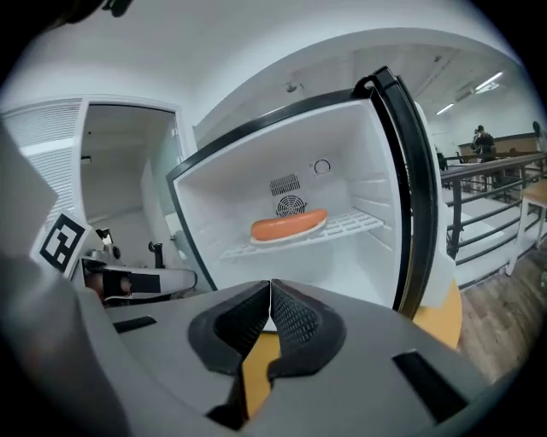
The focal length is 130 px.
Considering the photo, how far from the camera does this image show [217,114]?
42.37 inches

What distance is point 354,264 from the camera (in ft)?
1.216

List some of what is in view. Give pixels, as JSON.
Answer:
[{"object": "wire shelf", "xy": [358, 224]}]

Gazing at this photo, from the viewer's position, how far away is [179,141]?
101.8cm

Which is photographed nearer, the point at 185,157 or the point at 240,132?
the point at 240,132

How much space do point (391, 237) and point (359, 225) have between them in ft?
0.199

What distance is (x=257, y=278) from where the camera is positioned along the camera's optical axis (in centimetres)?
42.9

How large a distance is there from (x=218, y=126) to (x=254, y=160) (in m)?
1.300

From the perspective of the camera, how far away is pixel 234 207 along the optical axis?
0.413 metres

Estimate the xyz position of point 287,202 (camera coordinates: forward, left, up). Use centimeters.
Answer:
(38.6, -4.5, 4.3)

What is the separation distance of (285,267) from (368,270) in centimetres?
26.4

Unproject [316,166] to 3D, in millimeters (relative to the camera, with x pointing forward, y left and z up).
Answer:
(342, -124, 145)

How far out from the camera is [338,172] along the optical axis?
0.330m

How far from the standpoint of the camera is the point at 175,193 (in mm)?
231

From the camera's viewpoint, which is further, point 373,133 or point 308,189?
point 308,189

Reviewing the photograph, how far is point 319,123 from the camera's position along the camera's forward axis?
167 millimetres

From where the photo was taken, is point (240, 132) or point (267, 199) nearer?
point (240, 132)

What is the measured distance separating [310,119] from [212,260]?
331mm
